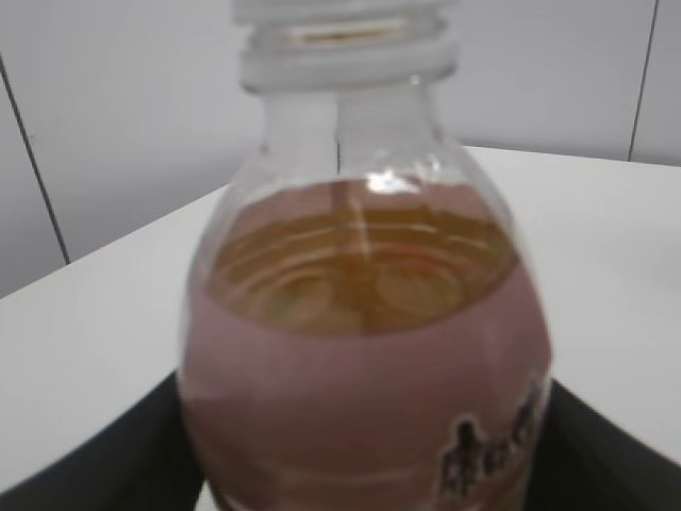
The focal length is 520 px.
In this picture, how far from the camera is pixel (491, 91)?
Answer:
Roughly 26.8 inches.
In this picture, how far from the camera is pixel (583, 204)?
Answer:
Roughly 19.1 inches.
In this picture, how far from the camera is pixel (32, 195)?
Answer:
Roughly 18.8 inches.
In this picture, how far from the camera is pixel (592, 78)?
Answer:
Roughly 24.2 inches.
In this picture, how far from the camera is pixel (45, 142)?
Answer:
Roughly 19.0 inches.
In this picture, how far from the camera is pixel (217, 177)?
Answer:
Roughly 25.7 inches.
